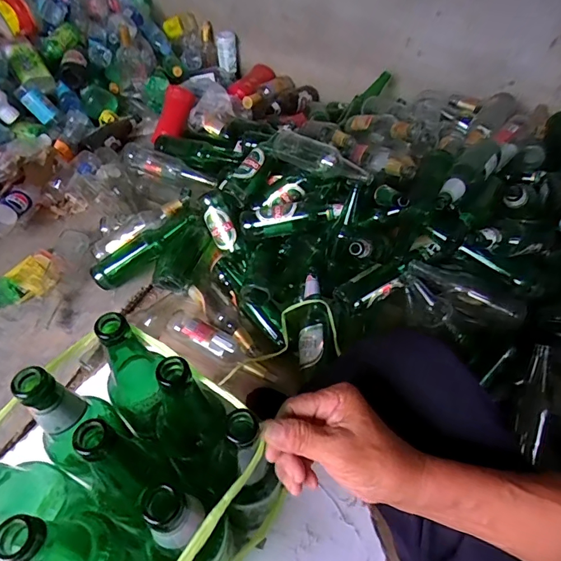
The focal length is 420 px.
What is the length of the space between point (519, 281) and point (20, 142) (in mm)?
1227

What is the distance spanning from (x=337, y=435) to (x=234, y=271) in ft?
2.23

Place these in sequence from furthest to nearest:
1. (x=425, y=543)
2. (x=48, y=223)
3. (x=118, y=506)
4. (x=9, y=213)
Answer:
(x=48, y=223) → (x=9, y=213) → (x=425, y=543) → (x=118, y=506)

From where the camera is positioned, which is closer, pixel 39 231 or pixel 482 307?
pixel 482 307

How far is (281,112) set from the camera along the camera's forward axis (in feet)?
4.38

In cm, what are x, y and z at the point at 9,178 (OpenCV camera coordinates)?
(-66.3, -25.0, 103.0)

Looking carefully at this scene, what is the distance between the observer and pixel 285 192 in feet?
3.20

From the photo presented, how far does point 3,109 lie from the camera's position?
109.9 centimetres

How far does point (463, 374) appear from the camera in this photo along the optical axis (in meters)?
0.41

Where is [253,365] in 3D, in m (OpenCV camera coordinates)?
(-0.055, 0.173, 0.857)

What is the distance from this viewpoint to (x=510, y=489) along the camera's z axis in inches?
13.14

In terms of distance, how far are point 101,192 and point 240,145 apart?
14.41 inches

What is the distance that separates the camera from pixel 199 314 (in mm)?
945

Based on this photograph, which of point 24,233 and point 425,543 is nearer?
point 425,543

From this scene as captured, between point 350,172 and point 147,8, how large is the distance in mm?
950

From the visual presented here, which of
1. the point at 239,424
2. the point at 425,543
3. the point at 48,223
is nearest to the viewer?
the point at 239,424

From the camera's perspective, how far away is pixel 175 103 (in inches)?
50.25

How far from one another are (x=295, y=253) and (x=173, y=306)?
309mm

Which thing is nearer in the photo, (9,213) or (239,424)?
(239,424)

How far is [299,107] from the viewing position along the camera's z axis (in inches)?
52.42

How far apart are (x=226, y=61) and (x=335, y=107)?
1.269 ft

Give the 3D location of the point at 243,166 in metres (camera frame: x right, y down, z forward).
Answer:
(-0.086, -0.264, 0.974)

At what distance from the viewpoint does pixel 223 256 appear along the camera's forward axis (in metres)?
0.97
